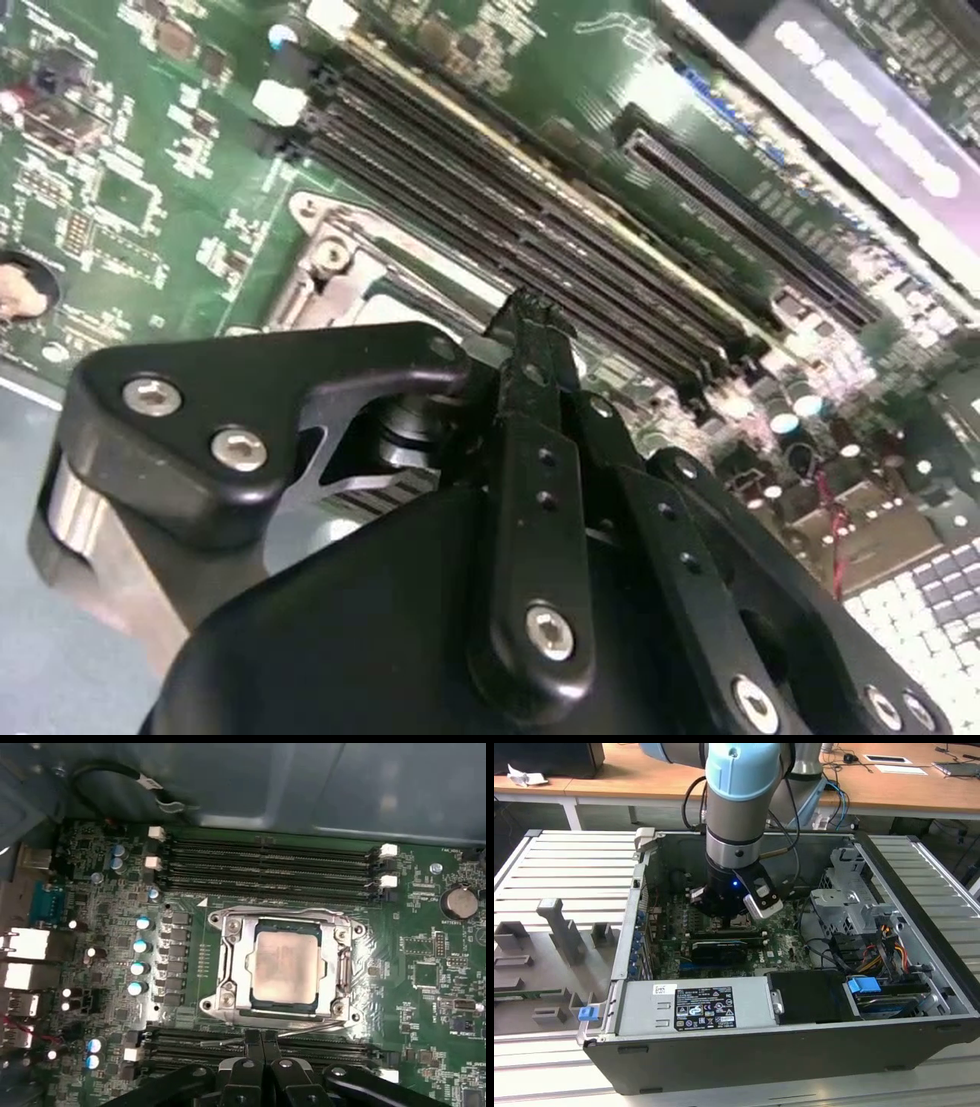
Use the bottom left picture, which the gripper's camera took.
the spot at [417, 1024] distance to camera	19.0cm
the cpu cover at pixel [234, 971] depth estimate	18.8cm
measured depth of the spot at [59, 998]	19.1cm
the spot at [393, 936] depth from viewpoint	19.7cm
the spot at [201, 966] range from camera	19.4cm
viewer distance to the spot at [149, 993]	19.2cm
